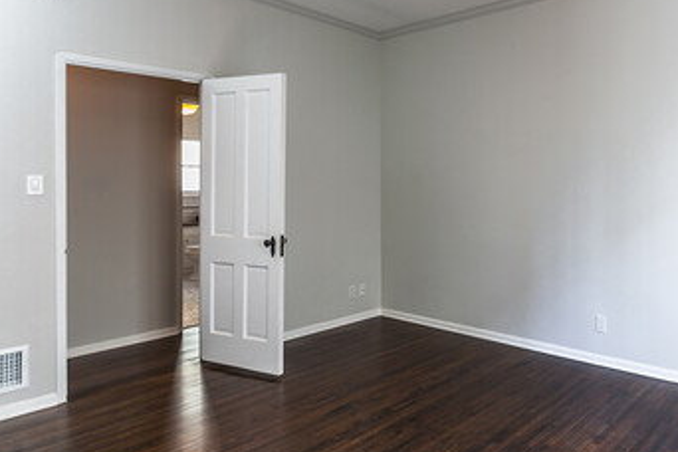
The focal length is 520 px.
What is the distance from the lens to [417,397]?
11.4 ft

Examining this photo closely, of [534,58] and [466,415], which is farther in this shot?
[534,58]

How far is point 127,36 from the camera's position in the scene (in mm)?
3930

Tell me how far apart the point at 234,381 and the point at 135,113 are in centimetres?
254

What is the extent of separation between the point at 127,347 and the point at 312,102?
8.55ft

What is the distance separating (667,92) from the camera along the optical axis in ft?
10.4

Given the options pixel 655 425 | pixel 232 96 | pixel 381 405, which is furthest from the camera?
pixel 232 96

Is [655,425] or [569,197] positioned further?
[569,197]

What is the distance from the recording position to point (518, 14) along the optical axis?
4.08m

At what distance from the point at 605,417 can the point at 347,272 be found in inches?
111

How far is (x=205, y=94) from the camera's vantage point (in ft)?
14.1

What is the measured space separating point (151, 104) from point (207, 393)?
2665 mm

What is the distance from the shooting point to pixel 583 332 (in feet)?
12.5

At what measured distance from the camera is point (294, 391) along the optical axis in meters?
3.75

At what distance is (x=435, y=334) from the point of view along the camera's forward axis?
4830 mm

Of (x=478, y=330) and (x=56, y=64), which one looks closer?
(x=56, y=64)

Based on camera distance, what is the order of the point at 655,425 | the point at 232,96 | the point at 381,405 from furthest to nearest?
1. the point at 232,96
2. the point at 381,405
3. the point at 655,425

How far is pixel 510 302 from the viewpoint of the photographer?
14.3ft

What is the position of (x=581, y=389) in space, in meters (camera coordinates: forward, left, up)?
(3.36, -1.64, -1.10)

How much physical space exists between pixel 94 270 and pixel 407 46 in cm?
338

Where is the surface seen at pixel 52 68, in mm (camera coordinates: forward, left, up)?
(3688, 1726, 1015)

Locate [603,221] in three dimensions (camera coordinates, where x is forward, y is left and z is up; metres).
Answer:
(3.61, -1.99, 0.03)

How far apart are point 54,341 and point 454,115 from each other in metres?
3.39
